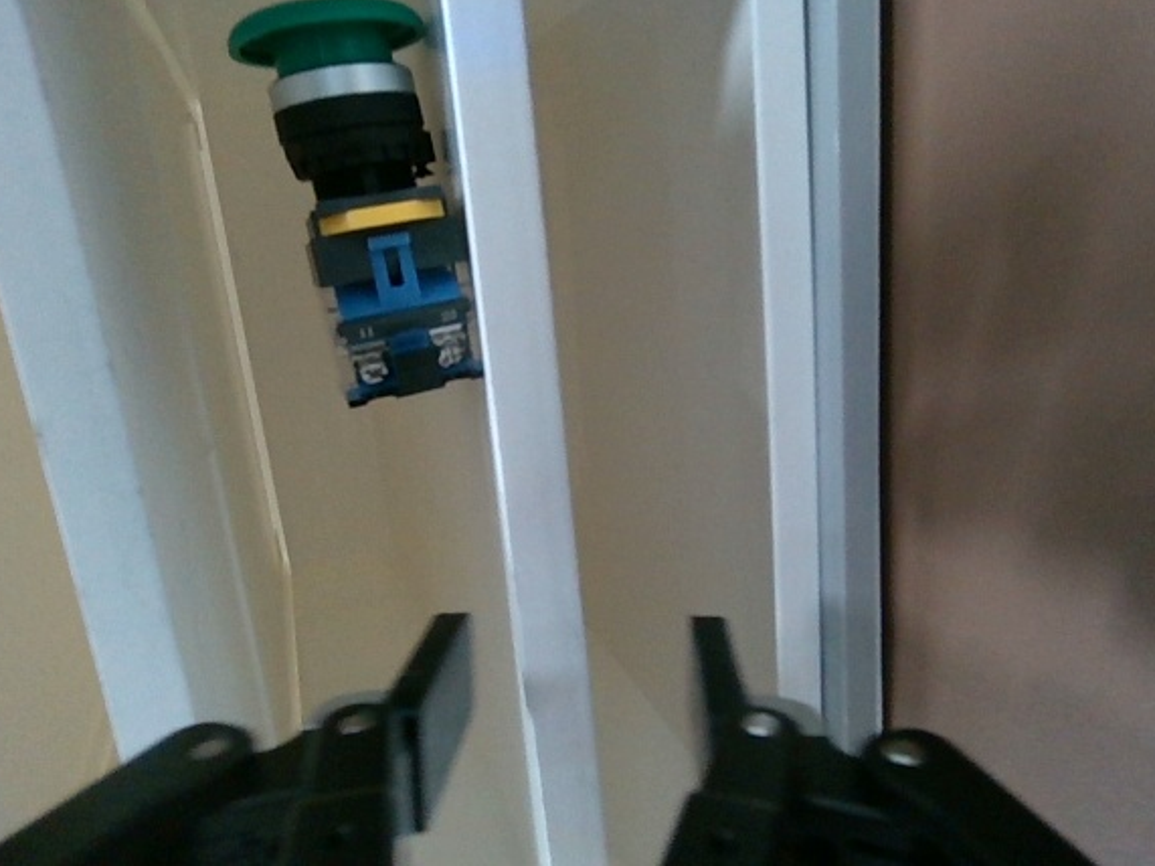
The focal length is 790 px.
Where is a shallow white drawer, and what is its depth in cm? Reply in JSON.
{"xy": [504, 403], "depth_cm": 12.7}
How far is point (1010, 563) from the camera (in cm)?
15.4
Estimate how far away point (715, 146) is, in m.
0.201
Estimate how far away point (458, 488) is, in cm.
19.6
